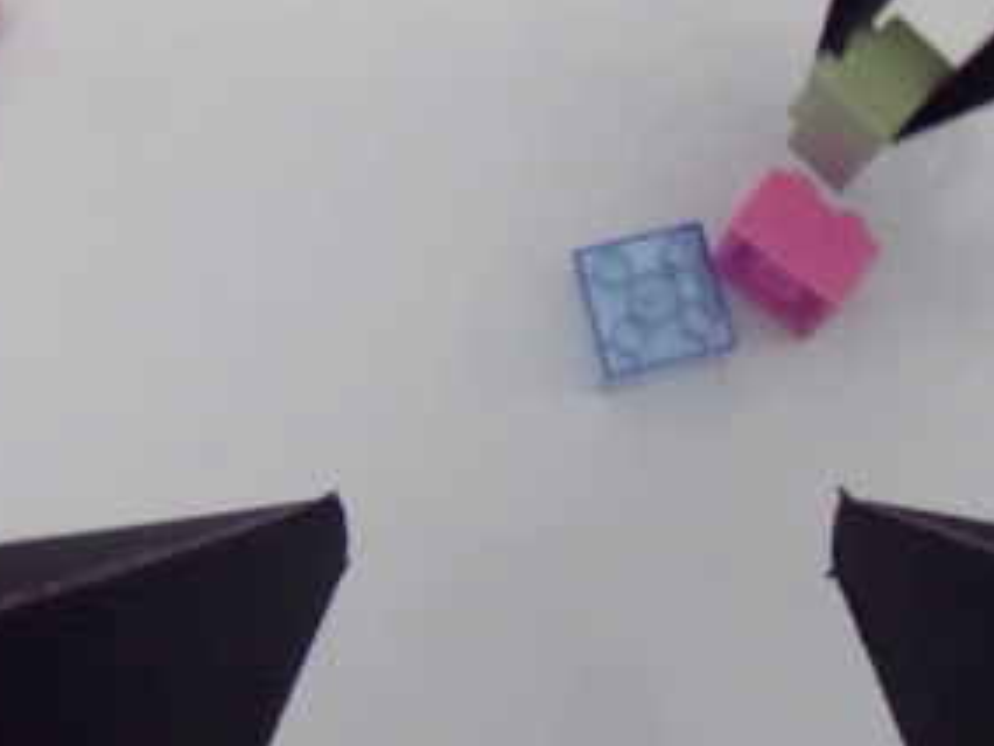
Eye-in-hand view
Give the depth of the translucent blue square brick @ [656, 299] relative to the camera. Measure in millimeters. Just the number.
181
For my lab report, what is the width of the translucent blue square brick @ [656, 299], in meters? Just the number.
0.031
